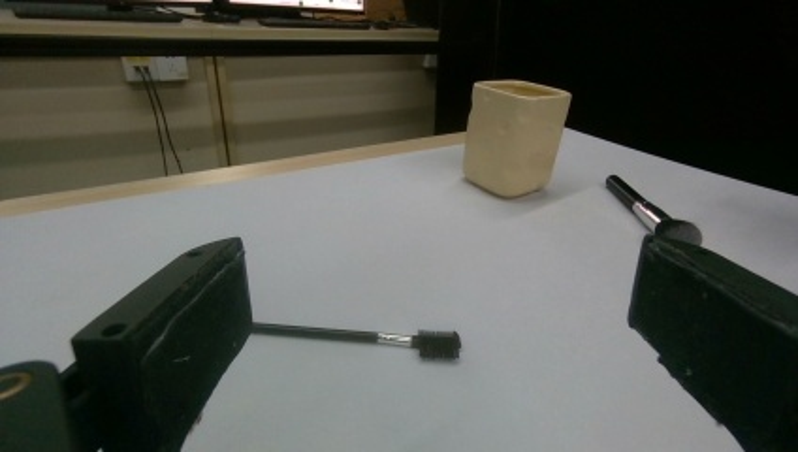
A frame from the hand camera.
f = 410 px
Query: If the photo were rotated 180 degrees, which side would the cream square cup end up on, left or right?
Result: left
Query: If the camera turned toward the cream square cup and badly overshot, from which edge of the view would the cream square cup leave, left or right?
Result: left
